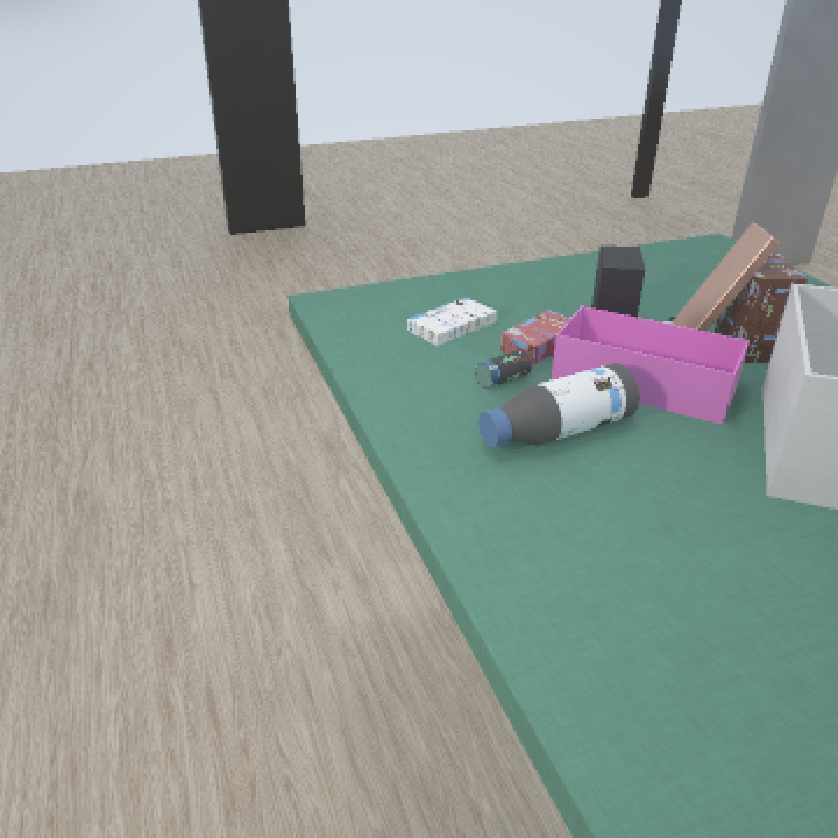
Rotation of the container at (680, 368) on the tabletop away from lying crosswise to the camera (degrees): 29
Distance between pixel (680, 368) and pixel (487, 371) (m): 0.170
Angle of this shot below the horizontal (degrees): 33
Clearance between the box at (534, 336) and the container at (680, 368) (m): 0.010
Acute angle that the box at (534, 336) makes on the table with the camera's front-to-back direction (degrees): 45
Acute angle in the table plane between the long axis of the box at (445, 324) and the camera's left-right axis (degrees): 41
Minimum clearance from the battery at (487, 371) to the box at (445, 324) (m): 0.082
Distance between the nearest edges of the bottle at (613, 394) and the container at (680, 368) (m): 0.015
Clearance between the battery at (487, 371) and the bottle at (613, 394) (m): 0.059
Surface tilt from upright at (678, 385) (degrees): 0
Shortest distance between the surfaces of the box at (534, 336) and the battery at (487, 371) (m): 0.019
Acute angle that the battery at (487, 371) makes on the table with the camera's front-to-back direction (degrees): 55
